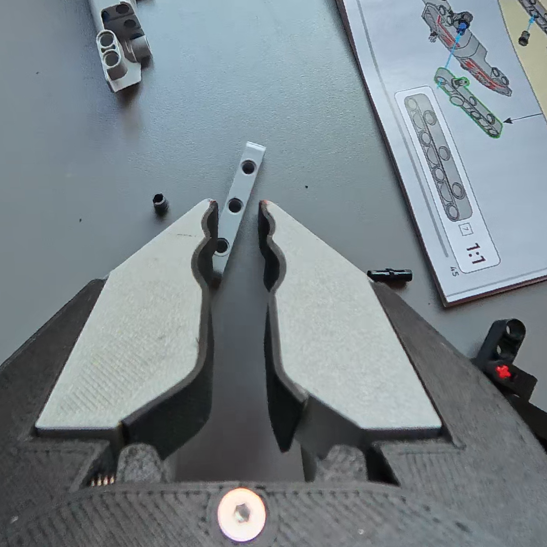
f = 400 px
How long would a straight line from the light grey beam at 245,179 to the open instruction booklet at 484,76 be? No need to be exact.

12 centimeters

depth from camera for the open instruction booklet at 484,76
No need to be exact.

17 centimeters

camera to the light grey beam at 245,179 distance pls
No need to be exact.

15 centimeters

